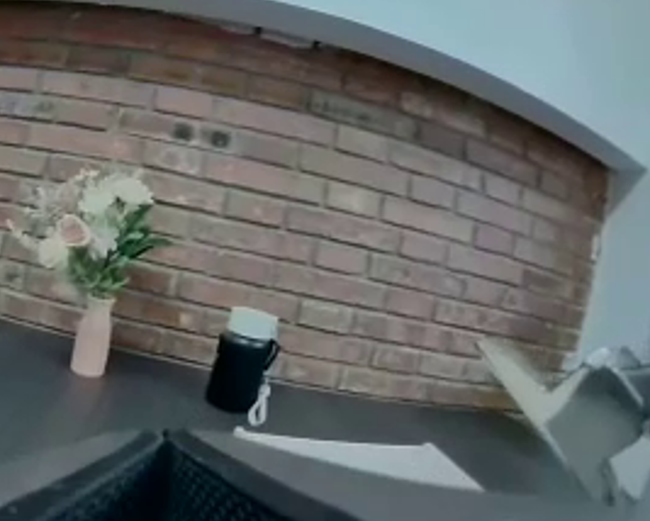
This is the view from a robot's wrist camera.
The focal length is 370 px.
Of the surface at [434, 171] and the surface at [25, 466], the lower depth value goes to the surface at [25, 466].
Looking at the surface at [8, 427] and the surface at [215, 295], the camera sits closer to the surface at [8, 427].
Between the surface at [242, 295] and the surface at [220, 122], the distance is 13.3 inches.
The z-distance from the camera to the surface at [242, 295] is 27.6 inches.
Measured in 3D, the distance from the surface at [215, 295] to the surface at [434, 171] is 20.8 inches.
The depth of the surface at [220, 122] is 25.9 inches.
